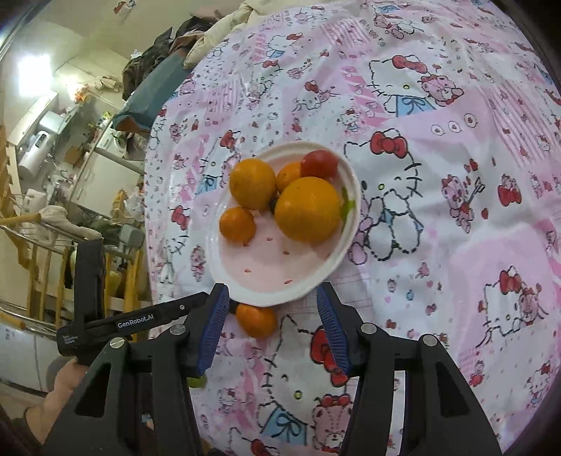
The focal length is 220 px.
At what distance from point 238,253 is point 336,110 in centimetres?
22.4

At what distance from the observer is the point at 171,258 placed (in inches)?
12.37

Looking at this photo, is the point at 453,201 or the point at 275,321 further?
the point at 275,321

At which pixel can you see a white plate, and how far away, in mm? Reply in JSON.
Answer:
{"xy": [280, 290], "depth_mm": 197}

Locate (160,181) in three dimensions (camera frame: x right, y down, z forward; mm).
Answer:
(-264, -125, 454)

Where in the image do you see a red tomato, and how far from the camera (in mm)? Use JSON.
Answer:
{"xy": [319, 163], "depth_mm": 200}

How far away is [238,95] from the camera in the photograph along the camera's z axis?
406 mm

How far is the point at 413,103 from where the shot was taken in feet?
0.565

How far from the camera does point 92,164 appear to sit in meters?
1.736

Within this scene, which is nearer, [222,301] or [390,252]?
[222,301]

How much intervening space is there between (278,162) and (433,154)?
18.5 centimetres

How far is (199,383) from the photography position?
0.706ft

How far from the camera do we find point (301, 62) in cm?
31.6

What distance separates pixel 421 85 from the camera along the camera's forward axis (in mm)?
166

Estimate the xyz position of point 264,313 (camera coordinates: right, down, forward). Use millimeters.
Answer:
(-7, 75, 195)

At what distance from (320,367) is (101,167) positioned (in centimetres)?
276.6

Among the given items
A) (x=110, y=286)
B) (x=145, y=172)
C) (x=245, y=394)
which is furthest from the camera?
(x=110, y=286)

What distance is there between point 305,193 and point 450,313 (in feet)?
0.522

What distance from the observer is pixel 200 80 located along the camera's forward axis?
45.2 cm
